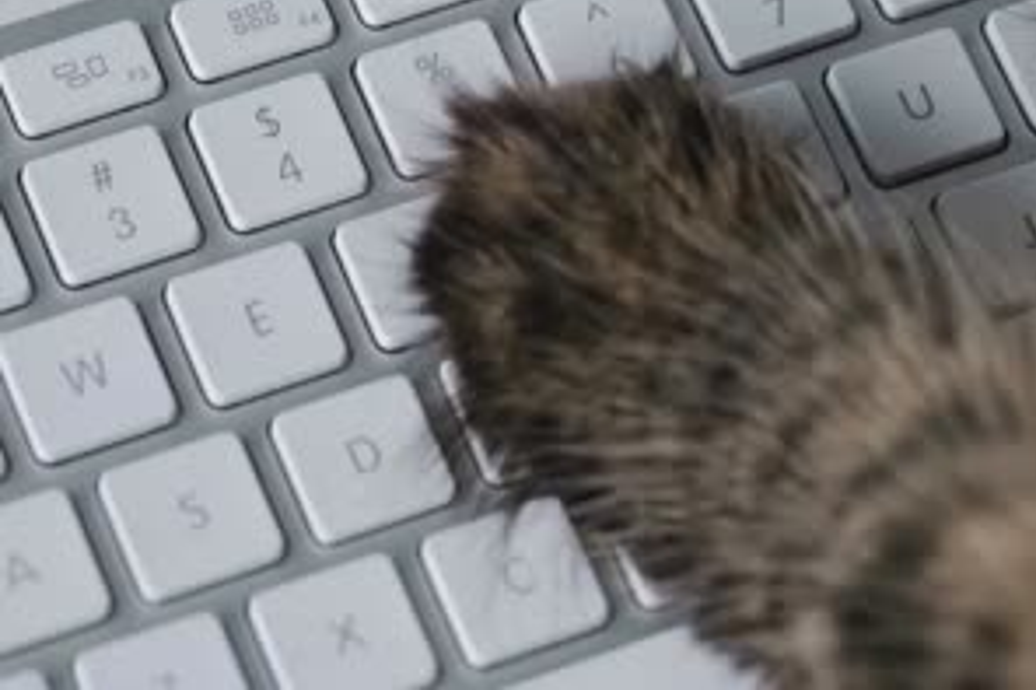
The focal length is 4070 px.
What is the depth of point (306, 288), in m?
0.426
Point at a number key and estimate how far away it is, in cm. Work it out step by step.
Pixel: (278, 152)
Opposite edges: (194, 141), (358, 159)
Apparent span = sqrt((358 - 194)**2 + (159 - 141)**2) = 165 px
Physical span ~ 1.8 cm
Depth = focal length * physical span / apparent span = 4070 * 1.8 / 165 = 44.4 cm
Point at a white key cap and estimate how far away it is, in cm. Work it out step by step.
Pixel: (512, 583)
Opposite edges: (428, 572), (603, 593)
Apparent span = sqrt((603 - 428)**2 + (593 - 572)**2) = 176 px
Physical span ~ 1.8 cm
Depth = focal length * physical span / apparent span = 4070 * 1.8 / 176 = 41.6 cm
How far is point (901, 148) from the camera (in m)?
0.435
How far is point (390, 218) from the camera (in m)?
0.430
